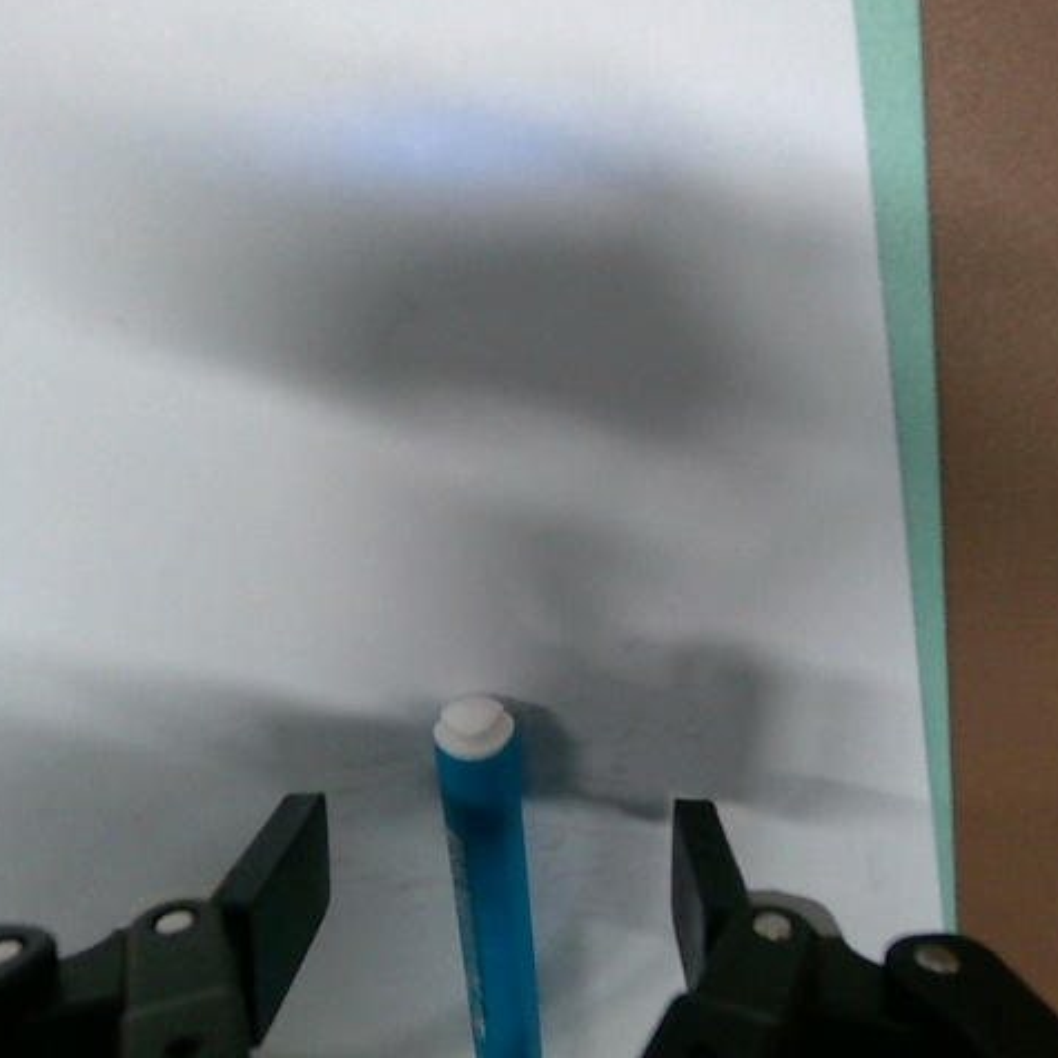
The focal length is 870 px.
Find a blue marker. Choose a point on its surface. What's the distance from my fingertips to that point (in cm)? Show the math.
Where the fingertips would meet: pixel (505, 841), depth ~ 16.4 cm
Blue marker: pixel (486, 872), depth ~ 16.9 cm
Ahead = object depth - fingertip depth = 16.9 - 16.4 = 0.5 cm
Right of the fingertips ~ -0.4 cm
Down from the fingertips ~ 0.8 cm
Total distance = sqrt(ahead**2 + right**2 + down**2) = sqrt(0.5**2 + (-0.4)**2 + 0.8**2) = 1.0 cm
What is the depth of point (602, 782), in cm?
17.6
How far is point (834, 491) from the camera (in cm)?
15.2
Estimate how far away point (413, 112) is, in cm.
13.2
